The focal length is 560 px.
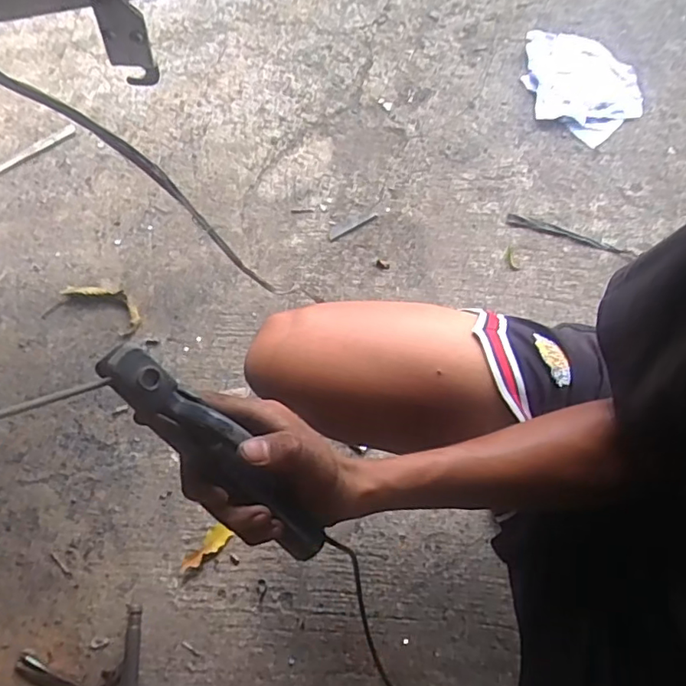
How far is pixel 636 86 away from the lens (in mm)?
920

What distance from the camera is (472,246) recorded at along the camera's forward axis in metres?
0.898

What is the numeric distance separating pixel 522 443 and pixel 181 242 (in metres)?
0.727

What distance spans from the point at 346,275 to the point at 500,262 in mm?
246

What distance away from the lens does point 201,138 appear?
1.027 m

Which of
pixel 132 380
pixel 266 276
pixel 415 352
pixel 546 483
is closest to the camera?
pixel 132 380

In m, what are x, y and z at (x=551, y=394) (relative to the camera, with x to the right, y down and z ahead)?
(0.183, 0.045, 0.488)

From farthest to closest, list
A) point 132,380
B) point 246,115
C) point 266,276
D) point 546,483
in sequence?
point 246,115, point 266,276, point 546,483, point 132,380

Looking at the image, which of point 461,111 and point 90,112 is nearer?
point 461,111

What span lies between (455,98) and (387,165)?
172 mm

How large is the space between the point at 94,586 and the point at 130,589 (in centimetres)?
5.5

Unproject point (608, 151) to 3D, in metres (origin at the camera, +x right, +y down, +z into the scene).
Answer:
(0.431, -0.311, 0.904)

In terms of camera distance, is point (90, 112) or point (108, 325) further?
point (90, 112)

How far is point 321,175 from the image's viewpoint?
98.1 cm

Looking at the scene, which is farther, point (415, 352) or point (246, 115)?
point (246, 115)

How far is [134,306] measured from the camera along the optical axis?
3.065 ft

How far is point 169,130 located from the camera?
1040 millimetres

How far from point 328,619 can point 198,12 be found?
44.06 inches

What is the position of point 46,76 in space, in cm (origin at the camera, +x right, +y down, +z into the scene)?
(-58.0, -52.1, 110.5)

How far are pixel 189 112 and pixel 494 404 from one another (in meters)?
0.846

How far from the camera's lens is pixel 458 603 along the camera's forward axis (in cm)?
75.2

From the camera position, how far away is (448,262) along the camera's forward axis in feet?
2.945

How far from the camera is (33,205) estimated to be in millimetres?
1016
